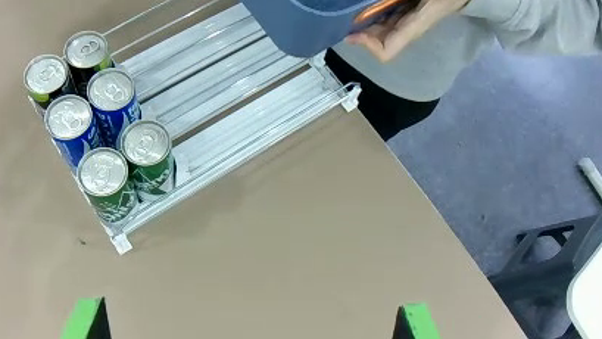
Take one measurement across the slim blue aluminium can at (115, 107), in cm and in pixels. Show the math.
Real size ≈ 4.7 cm
Opposite edges: (94, 112), (137, 102)
Size in the image = √((137 − 94)² + (112 − 102)²) = 44 px
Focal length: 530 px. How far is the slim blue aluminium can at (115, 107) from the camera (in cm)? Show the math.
Distance from the camera = focal length × real size ÷ size in the image = 530 × 4.7 ÷ 44 = 56.6 cm
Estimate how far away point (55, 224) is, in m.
0.636
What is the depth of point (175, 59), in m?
0.724
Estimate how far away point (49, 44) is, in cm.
72.4
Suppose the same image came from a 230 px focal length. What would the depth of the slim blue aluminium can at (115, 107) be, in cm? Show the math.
Distance from the camera = focal length × real size ÷ size in the image = 230 × 4.7 ÷ 44 = 24.6 cm
